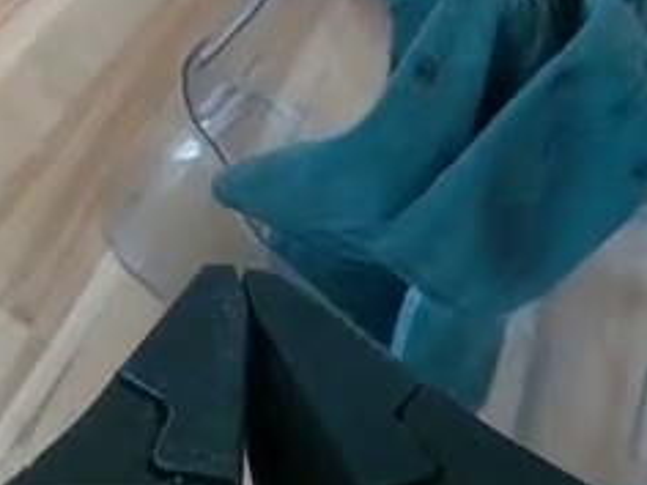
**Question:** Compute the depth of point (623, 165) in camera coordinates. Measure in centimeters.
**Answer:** 33.6cm

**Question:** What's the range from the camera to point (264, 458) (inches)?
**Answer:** 3.6in

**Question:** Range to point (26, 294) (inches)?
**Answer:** 14.2in

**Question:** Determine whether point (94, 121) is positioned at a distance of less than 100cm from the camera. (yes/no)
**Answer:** yes

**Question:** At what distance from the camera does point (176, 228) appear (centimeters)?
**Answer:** 41.7cm

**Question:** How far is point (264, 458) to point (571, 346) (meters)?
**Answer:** 0.467m

